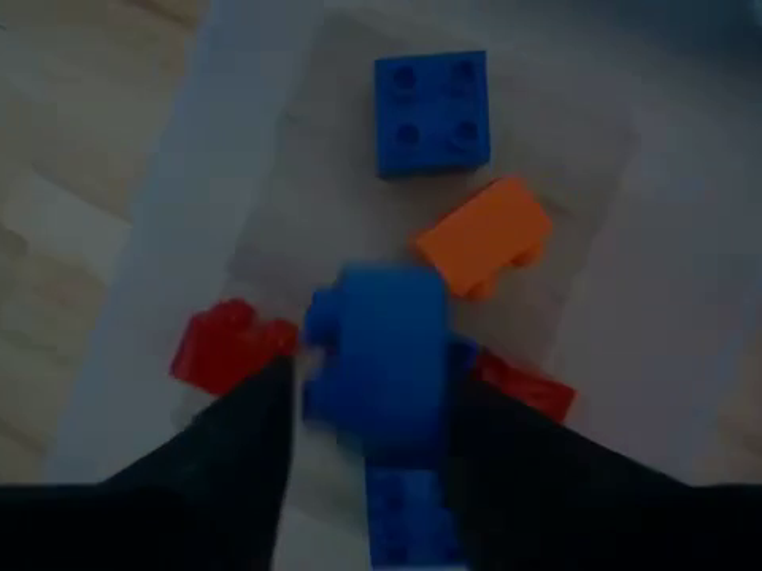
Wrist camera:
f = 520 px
1. Is the 0.76 in finger gap wide enough to fit the blue block at (432, 134)?
(a) No
(b) Yes
a
2. which way must the red block at (542, 394) travel sideways to end up centred in the photo?
(a) left
(b) right
a
3. Looking at the frame, which way is the red block at (542, 394) from the blue block at (432, 134), up or down?
(a) down
(b) up
a
